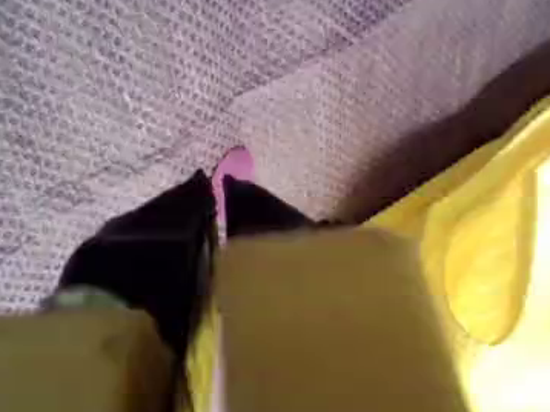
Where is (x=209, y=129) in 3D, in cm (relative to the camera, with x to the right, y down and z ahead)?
(-0.9, -1.1, 11.7)

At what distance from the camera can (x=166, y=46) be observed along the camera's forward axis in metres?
0.104

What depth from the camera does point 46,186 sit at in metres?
0.101

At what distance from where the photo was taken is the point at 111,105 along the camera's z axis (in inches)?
4.03

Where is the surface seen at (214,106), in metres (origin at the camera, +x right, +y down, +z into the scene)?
(-0.008, -0.014, 0.115)

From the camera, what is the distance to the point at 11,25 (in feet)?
0.289

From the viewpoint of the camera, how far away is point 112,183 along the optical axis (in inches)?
4.26

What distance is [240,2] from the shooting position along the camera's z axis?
110 millimetres

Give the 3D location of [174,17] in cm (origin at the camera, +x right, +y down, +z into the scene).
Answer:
(-1.2, -2.3, 10.3)

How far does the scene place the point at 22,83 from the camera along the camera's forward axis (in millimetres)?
92

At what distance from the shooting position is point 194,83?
11.1cm

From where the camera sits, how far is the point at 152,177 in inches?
4.45
